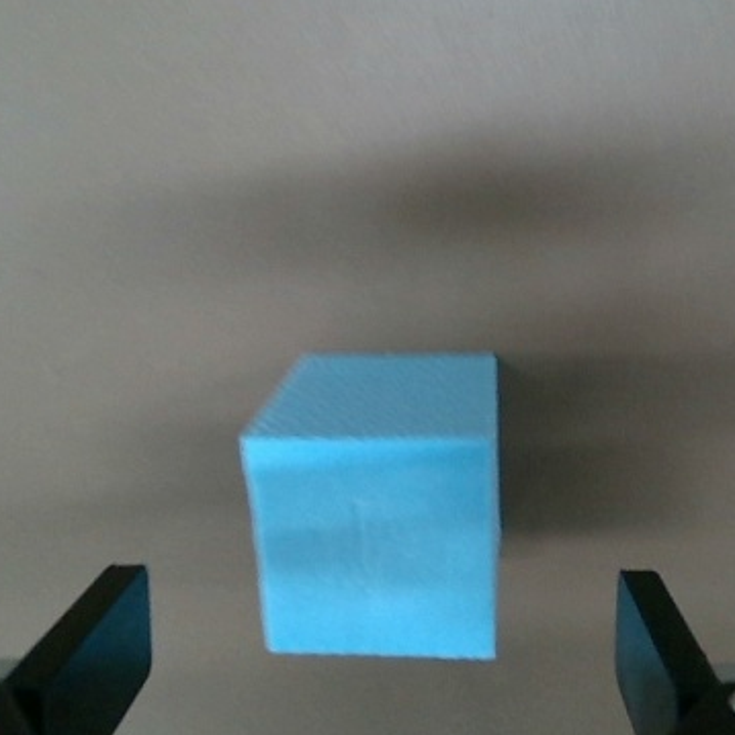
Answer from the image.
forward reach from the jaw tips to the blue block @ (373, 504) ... 0.02 m
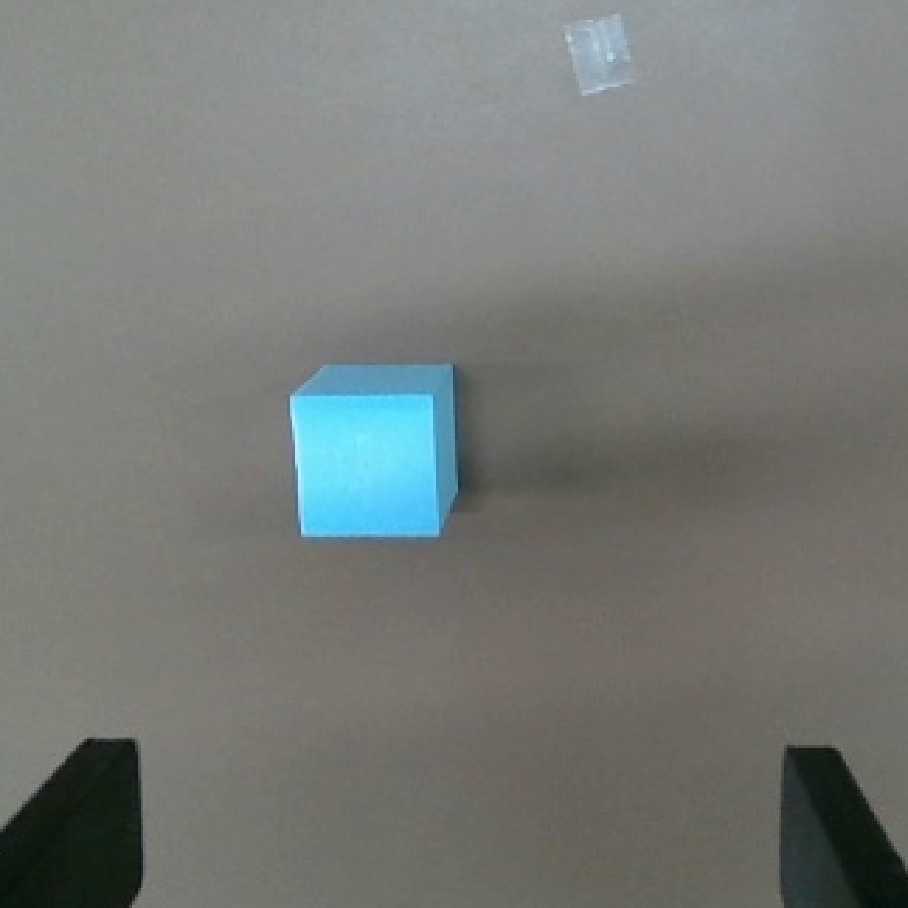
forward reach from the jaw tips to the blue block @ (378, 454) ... 0.29 m
